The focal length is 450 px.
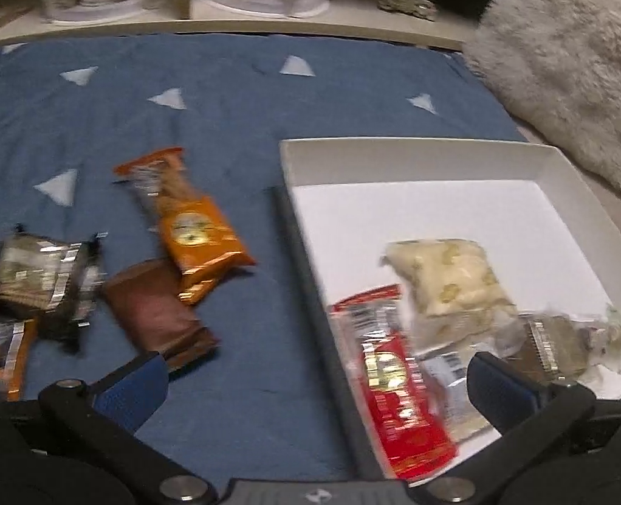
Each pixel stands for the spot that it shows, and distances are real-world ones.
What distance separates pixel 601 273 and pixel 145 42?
0.573 metres

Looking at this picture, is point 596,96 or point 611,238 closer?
point 611,238

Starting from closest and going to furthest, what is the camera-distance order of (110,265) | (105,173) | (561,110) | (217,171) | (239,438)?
(239,438), (110,265), (105,173), (217,171), (561,110)

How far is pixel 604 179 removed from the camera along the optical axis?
1.850ft

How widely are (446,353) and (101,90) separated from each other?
40.0cm

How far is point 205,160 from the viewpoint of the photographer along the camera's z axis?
38.6 cm

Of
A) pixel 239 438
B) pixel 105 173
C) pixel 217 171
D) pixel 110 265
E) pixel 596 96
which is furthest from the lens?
pixel 596 96

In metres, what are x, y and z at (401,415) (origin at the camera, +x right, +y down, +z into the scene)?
(0.055, 0.099, 0.259)

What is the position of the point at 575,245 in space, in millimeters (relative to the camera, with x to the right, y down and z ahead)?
(287, -7, 432)

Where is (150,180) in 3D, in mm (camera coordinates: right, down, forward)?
(-123, -55, 332)

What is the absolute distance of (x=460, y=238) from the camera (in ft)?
1.311

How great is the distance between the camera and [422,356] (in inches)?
11.76

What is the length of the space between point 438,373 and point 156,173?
0.833 ft

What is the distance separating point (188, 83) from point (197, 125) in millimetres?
72

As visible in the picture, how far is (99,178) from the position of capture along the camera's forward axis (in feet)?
1.135

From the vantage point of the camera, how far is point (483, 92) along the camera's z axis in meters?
0.567

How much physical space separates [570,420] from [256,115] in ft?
1.371

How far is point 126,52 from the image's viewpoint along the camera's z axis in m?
0.455

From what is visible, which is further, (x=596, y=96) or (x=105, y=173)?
(x=596, y=96)

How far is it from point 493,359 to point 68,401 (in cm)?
11.7

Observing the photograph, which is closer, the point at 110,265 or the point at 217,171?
the point at 110,265

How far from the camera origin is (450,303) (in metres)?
0.317

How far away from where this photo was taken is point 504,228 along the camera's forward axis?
420 mm
